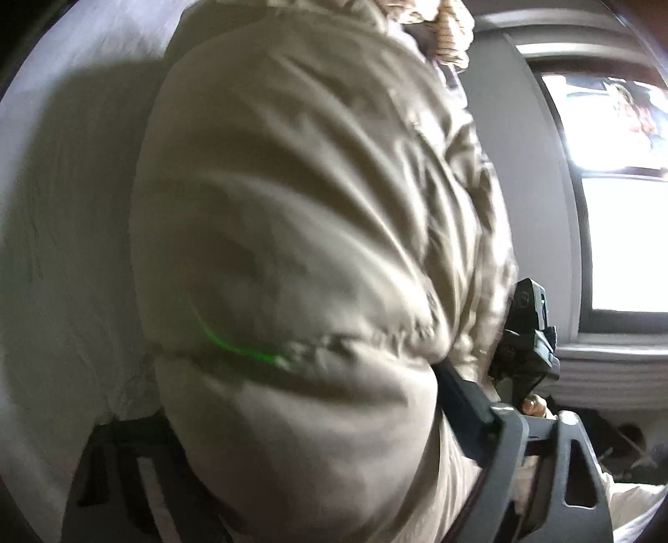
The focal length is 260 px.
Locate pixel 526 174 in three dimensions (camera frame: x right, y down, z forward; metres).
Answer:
(0.774, -0.444, 0.759)

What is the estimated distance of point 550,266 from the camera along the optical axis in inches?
29.85

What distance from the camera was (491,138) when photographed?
794mm

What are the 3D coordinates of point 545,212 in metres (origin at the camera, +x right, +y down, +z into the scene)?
(0.842, -0.287, 0.745)

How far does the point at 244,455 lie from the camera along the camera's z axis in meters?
0.046

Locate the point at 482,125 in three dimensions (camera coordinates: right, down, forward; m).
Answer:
(0.621, -0.669, 0.800)

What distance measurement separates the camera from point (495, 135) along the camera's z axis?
786 millimetres

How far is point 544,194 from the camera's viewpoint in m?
0.736

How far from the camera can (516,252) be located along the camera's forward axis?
823 mm

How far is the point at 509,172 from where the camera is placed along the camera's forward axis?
31.03 inches

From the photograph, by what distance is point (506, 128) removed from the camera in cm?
75.8

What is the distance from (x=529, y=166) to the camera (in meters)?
0.746
